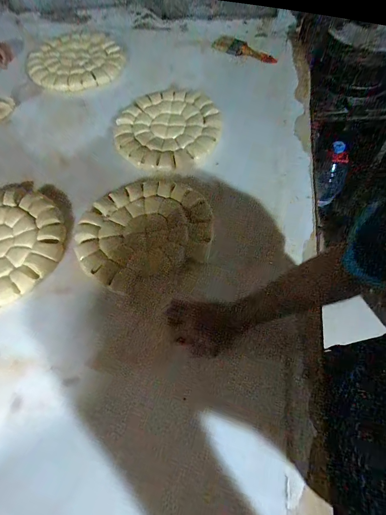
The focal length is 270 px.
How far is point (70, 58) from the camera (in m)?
0.82
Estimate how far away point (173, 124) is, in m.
0.68
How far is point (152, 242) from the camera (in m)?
0.58
